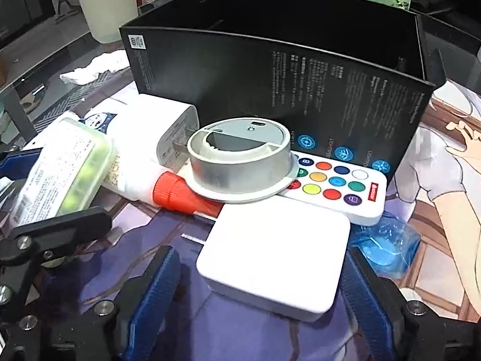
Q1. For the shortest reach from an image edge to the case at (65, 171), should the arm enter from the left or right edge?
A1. left

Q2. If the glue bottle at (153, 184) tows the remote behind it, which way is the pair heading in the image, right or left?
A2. left

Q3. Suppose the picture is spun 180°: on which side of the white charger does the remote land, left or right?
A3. left

